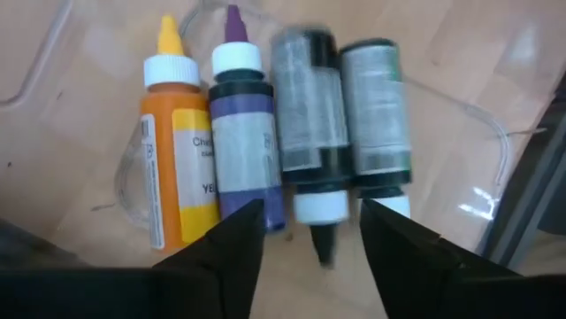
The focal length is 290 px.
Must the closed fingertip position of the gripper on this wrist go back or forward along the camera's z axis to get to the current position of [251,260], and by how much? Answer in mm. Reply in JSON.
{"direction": "back", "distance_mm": 28}

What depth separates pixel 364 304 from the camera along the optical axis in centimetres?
18.3

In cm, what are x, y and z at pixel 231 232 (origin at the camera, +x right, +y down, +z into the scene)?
(-1.4, 1.8, 7.6)

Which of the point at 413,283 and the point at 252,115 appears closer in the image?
the point at 413,283

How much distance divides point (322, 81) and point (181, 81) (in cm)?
7.0

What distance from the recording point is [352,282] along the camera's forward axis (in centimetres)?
18.2

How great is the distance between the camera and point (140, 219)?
16.8 centimetres

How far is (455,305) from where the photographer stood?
55 millimetres

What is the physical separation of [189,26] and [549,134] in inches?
10.40

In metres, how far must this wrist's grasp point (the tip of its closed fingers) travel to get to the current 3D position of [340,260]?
0.087

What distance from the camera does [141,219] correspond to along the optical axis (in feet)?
0.552

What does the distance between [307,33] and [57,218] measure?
0.564ft

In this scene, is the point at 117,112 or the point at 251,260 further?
the point at 117,112

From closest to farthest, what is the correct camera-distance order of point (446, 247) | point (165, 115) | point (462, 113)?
point (446, 247) → point (165, 115) → point (462, 113)

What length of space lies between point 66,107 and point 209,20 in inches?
3.86

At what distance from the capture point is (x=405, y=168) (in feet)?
0.480

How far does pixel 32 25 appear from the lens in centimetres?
16.2

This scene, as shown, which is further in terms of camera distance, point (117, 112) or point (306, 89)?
point (117, 112)

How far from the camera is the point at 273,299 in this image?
0.178 metres

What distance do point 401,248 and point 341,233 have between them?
0.111 m

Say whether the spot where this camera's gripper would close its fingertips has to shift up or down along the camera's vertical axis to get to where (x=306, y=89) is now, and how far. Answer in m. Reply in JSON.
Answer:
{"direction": "up", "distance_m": 0.055}

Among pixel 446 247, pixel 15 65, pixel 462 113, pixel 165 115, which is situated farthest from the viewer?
pixel 462 113

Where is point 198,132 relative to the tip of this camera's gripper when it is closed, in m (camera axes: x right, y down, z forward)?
(-0.053, -0.034, 0.033)

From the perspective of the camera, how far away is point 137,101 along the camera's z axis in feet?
0.556

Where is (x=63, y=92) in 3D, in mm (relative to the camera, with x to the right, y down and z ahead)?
(-129, -40, 164)

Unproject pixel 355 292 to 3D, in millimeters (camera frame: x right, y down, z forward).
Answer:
(45, 83, 182)

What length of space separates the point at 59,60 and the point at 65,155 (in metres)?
0.055
